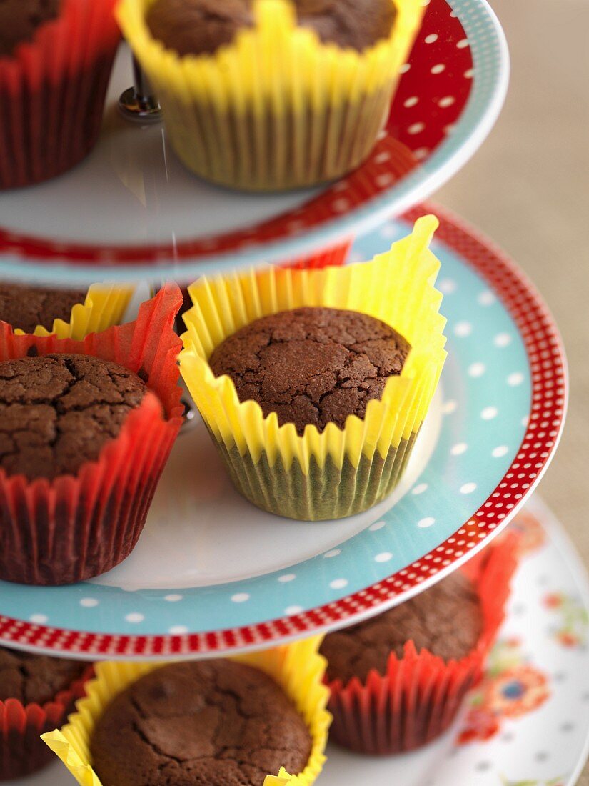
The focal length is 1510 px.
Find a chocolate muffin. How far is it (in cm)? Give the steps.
Position in the image: (311, 364)
Edges: (212, 369), (405, 359)
Apparent size = sqrt((405 - 212)^2 + (369 - 359)^2) = 193 px
True size ≈ 5.3 cm
Depth = focal length * true size / apparent size = 1510 * 5.3 / 193 = 41.5 cm
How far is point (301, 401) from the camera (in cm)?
40.1
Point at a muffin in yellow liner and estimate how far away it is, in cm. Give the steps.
Position in the image: (335, 449)
Edges: (252, 501), (426, 216)
Apparent size = sqrt((426 - 252)^2 + (501 - 216)^2) = 334 px
True size ≈ 9.0 cm
Depth = focal length * true size / apparent size = 1510 * 9.0 / 334 = 40.7 cm
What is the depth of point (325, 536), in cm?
40.5
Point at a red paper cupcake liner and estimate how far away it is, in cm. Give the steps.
Position in the image: (422, 677)
Edges: (355, 751), (516, 535)
Apparent size = sqrt((516 - 355)^2 + (751 - 535)^2) = 269 px
True size ≈ 8.5 cm
Depth = focal length * true size / apparent size = 1510 * 8.5 / 269 = 47.7 cm
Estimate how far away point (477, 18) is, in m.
0.38
